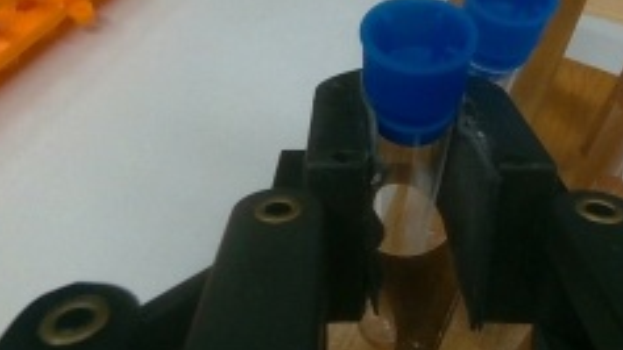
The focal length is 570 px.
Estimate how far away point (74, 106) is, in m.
0.250
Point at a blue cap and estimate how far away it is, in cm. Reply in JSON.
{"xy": [416, 30], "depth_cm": 7.6}
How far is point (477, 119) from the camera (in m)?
0.083
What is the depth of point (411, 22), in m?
0.076
